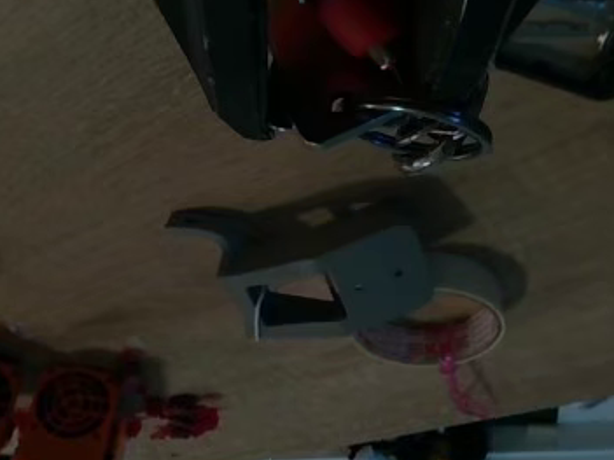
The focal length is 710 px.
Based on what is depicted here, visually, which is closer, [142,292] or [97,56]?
[97,56]

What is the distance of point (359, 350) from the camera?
0.528 m

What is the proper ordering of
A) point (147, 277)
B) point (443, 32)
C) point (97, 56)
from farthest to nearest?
point (147, 277) > point (97, 56) > point (443, 32)

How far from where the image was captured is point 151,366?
0.562m

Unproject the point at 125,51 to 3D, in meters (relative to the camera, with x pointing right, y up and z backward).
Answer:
(-0.085, 0.083, -0.321)

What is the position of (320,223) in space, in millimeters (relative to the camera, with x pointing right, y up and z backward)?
(8, 4, -406)

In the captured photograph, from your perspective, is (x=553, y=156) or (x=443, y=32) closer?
(x=443, y=32)

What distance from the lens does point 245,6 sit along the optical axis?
0.232ft

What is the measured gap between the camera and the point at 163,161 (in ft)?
1.238

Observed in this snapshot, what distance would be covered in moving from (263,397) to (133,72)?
1.146ft

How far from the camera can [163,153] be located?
0.372 m

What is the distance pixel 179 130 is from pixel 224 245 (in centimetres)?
8.2

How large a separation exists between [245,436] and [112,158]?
37.2cm

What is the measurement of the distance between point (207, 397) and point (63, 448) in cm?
12.5

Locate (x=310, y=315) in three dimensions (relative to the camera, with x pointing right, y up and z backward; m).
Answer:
(0.002, -0.050, -0.419)

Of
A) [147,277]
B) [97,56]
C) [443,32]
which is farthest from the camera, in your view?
[147,277]

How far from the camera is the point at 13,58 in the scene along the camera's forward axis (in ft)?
1.073

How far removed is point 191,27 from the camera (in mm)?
73

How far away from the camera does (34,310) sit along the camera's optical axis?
1.647ft

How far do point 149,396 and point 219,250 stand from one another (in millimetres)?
221

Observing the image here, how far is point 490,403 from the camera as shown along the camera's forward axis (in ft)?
1.934

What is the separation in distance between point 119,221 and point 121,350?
6.37 inches

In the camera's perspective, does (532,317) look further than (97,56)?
Yes
